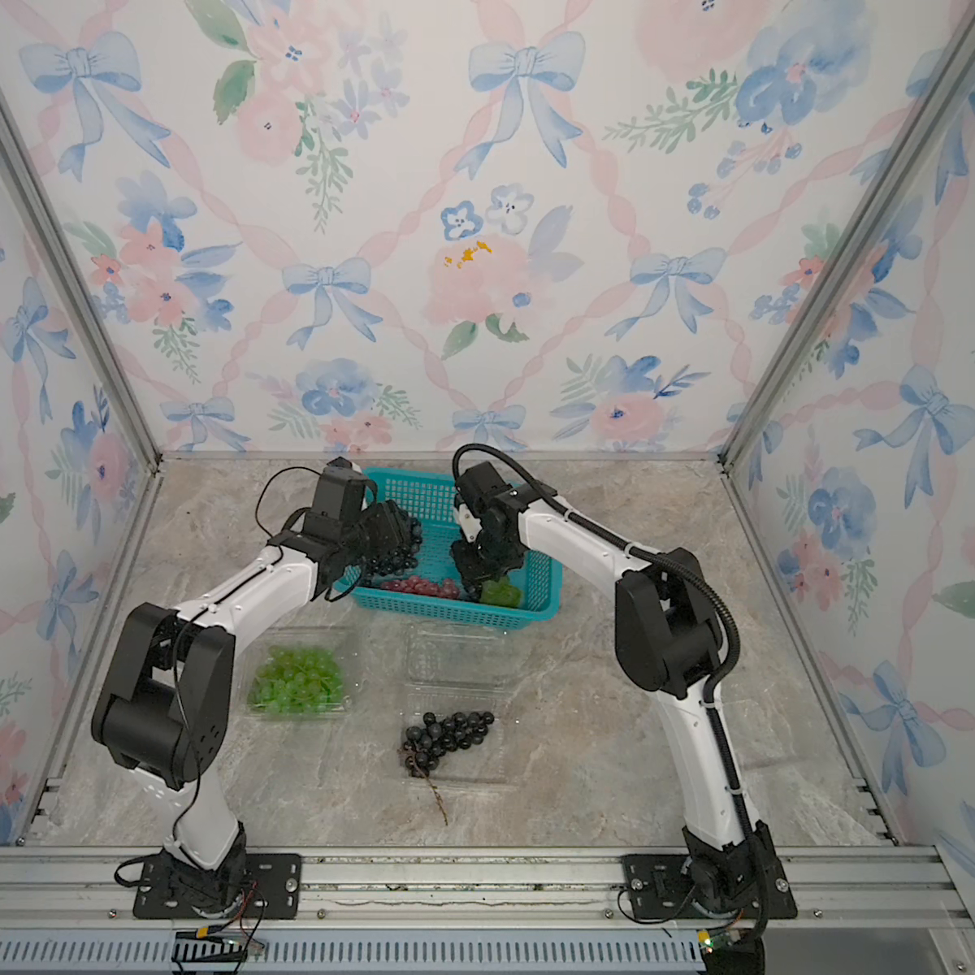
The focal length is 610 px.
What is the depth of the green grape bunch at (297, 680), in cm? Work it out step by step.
True size ≈ 9.7 cm
Opposite edges: (297, 645), (297, 715)
Size in the image = 715 - 645 = 70 px
Distance from the camera = focal length * true size / size in the image = 610 * 9.7 / 70 = 84.5 cm
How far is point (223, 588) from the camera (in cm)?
57.1
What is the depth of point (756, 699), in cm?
91.4
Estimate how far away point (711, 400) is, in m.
1.16
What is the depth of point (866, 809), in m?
0.83
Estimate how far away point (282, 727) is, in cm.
88.6
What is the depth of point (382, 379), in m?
1.12
